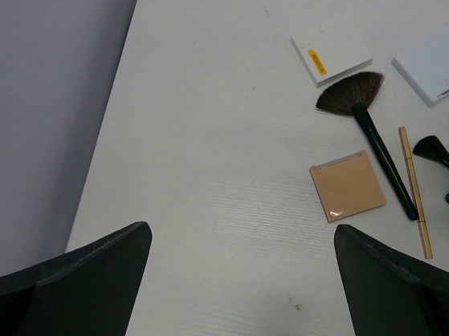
Say someone nudges the wooden pencil located at x=407, y=155 straight away from the middle of the picture. Would it slide left or right? Right
From the camera's view, to which side is the gripper displaced from the black fan brush located at x=348, y=98, right or left? Left
Rotating the picture 90 degrees counterclockwise, which would sit farther left, the black fan brush located at x=348, y=98 or the wooden pencil located at x=407, y=155? The black fan brush
After a horizontal flip of this frame, like a selfie preview, where would the wooden pencil located at x=407, y=155 appear: left or right? Left
